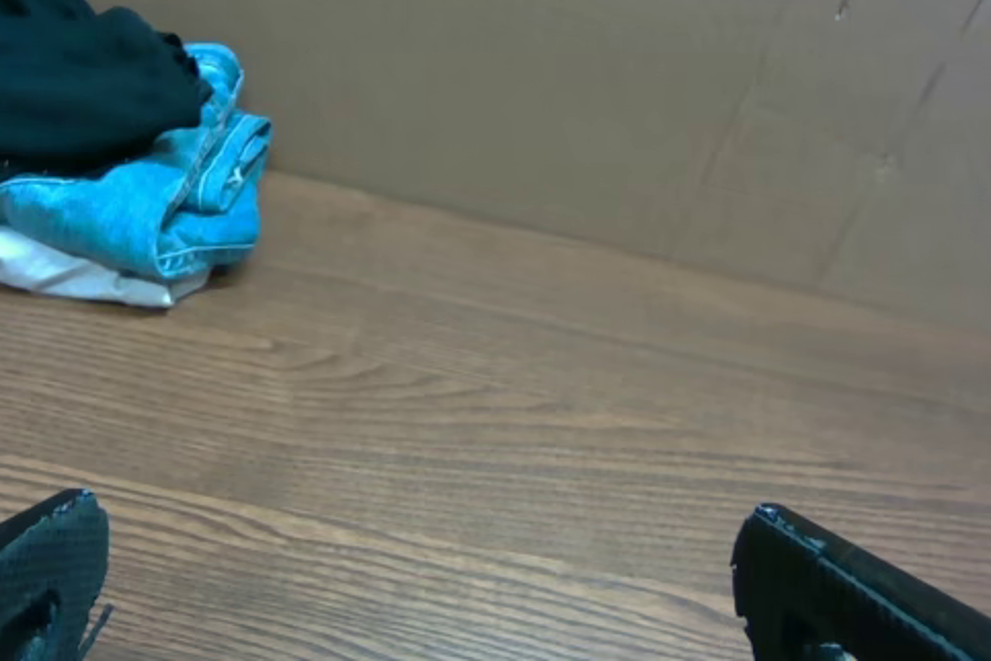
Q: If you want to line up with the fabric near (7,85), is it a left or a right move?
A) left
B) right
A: A
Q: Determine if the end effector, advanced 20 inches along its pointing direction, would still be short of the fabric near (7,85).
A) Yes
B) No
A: B
